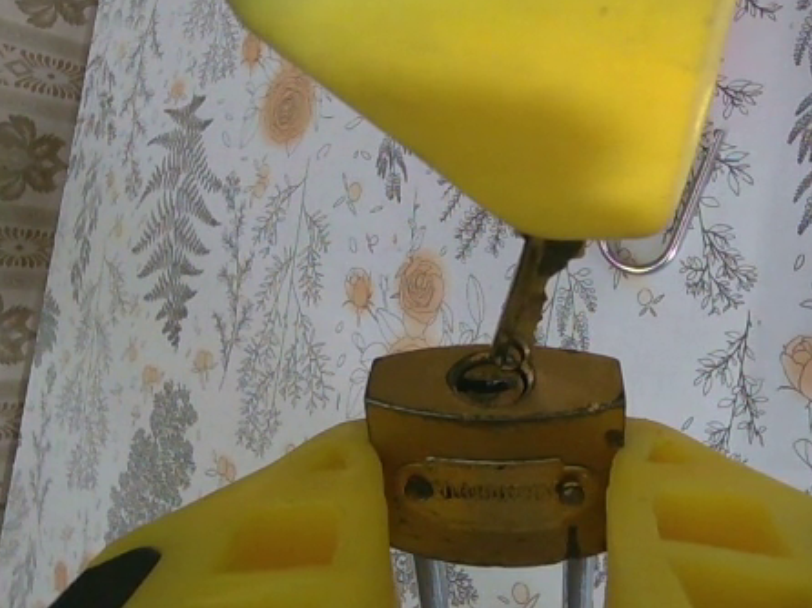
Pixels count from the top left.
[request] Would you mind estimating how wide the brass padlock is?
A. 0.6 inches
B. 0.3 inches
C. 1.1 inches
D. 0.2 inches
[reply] C
